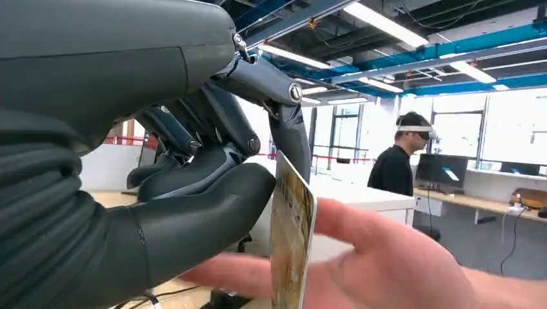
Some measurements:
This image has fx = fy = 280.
| the surface at x=408, y=205 distance from lens | 43.4 cm |
